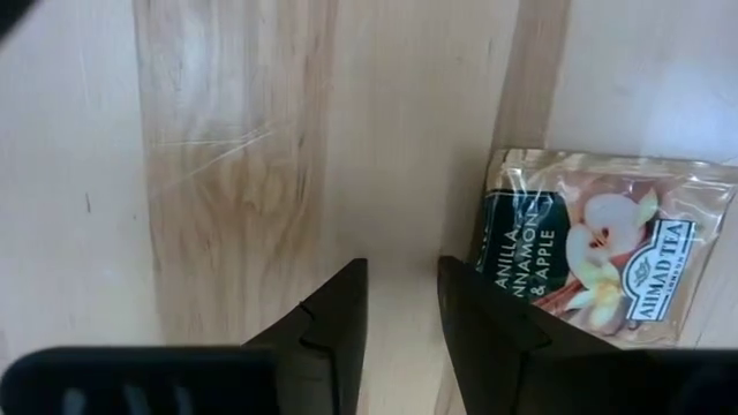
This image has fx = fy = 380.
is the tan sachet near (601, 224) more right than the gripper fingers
Yes
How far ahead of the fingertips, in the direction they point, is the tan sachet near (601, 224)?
Still 0.8 centimetres.
